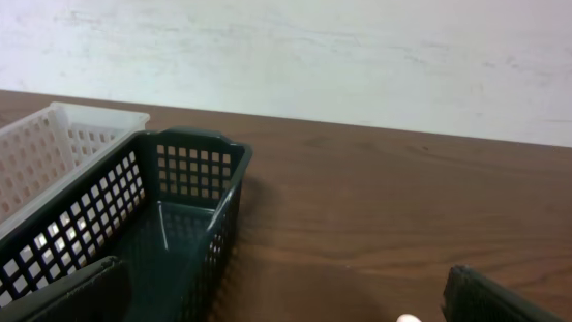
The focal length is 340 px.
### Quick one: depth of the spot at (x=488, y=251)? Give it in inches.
14.3 inches

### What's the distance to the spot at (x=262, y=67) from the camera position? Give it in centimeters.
59.1 centimeters

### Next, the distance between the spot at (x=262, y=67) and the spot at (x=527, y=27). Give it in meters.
0.426 meters

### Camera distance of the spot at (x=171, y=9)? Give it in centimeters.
55.2 centimeters

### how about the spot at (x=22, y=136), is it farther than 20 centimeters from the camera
yes

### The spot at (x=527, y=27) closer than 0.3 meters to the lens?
no

